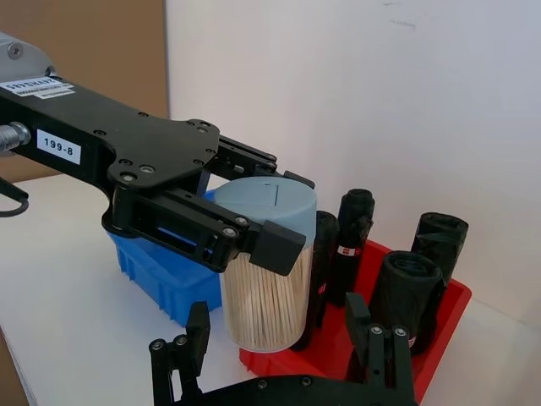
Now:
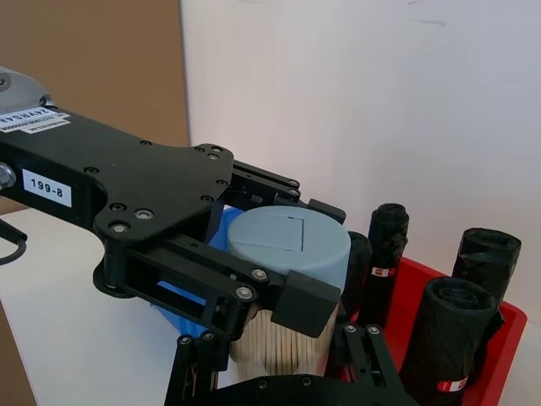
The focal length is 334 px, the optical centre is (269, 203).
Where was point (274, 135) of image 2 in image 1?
[253, 123]
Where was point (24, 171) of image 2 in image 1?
[39, 131]
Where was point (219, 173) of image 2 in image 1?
[207, 144]
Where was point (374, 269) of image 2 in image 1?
[342, 248]
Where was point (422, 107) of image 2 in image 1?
[392, 102]
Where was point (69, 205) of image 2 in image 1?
[78, 162]
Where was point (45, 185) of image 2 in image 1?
[57, 144]
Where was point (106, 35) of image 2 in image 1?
[87, 12]
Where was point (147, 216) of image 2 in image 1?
[149, 170]
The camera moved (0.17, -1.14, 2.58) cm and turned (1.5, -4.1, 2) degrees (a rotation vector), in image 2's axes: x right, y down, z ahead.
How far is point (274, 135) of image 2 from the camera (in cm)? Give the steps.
In image 1: (253, 123)
Lens distortion: small
With the camera's turn undone = (253, 123) rotated by (-1.5, 4.1, -2) degrees = (274, 132)
Parallax in y = 132 - 135 = -3 px, too small to triangulate
Depth by eye ≈ 67.3 cm
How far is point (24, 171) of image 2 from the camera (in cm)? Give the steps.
In image 1: (39, 131)
Lens distortion: small
With the camera's turn undone = (39, 131) rotated by (-1.5, 4.1, -2) degrees = (72, 150)
Parallax in x = 72 - 24 = 48 px
Pixels from centre = 72 - 269 = -197 px
Depth = (focal length * move right - pixels from centre * move ahead) / parallax = (334 * 0.17 - (-197) * 2.58) / 48 = (56.78 - (-508.26)) / 48 = 565.04 / 48 = 11.8 cm
